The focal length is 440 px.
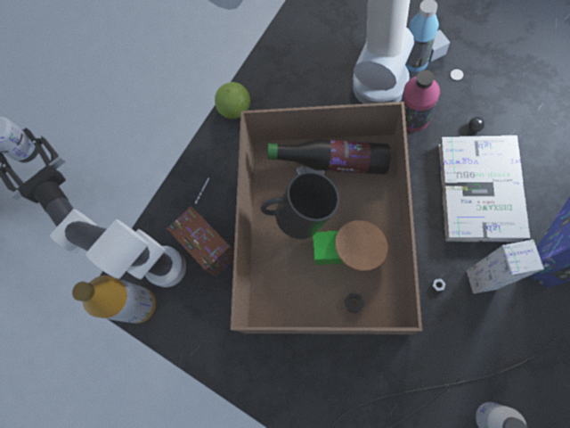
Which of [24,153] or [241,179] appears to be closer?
[241,179]

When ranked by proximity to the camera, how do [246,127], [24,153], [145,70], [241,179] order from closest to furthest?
[241,179] → [246,127] → [24,153] → [145,70]

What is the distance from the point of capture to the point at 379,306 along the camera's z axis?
0.805 m

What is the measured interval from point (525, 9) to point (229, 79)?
1.195 metres

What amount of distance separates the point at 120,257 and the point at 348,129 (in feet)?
1.660

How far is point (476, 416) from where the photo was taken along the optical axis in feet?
2.389

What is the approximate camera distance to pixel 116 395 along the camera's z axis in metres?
1.533

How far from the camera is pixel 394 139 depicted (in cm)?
90.0

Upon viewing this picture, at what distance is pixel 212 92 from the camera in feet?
6.113

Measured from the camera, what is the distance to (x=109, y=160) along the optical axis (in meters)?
1.827

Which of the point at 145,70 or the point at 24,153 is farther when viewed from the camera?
the point at 145,70

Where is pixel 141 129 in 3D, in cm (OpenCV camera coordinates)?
(-60.6, -35.4, 185.2)

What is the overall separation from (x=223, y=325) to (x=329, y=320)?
0.200 metres

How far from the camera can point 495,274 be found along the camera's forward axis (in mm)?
669

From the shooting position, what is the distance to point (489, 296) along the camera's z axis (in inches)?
31.05

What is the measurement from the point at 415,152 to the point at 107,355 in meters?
1.299

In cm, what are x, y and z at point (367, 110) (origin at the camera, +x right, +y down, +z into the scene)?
(15.3, -19.2, 81.5)

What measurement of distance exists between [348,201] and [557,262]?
0.366m

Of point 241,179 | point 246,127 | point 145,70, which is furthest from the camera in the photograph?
point 145,70

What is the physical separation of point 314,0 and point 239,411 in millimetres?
1257

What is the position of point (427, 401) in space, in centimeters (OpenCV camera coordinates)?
(24.2, 31.9, 74.8)

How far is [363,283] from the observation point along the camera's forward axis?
82.1 cm
